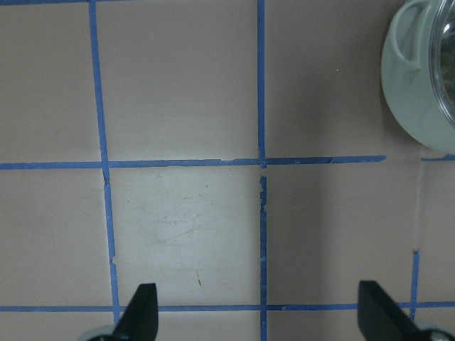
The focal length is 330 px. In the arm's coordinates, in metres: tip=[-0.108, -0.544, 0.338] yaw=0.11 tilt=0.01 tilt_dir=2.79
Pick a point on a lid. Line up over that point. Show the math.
Lid: pixel (443, 35)
Where the gripper would land: (241, 185)
Gap right in the picture: about 0.215 m
Gap up in the picture: about 0.176 m
Picture right, in the arm's axes = (cos(yaw), sin(yaw)) = (cos(0.11), sin(0.11)) = (0.994, 0.110)
Picture up, in the arm's axes = (-sin(yaw), cos(yaw)) = (-0.110, 0.994)
Move = gap right * picture right + gap up * picture up = 0.215 * (0.994, 0.110) + 0.176 * (-0.110, 0.994) = (0.194, 0.199) m
New position = tip + move = (-0.108, -0.544) + (0.194, 0.199) = (0.086, -0.345) m
Length of the move = sqrt(0.194^2 + 0.199^2) = 0.278 m
Lined up to begin with (within 0.02 m)? 0.278 >= 0.02, so no
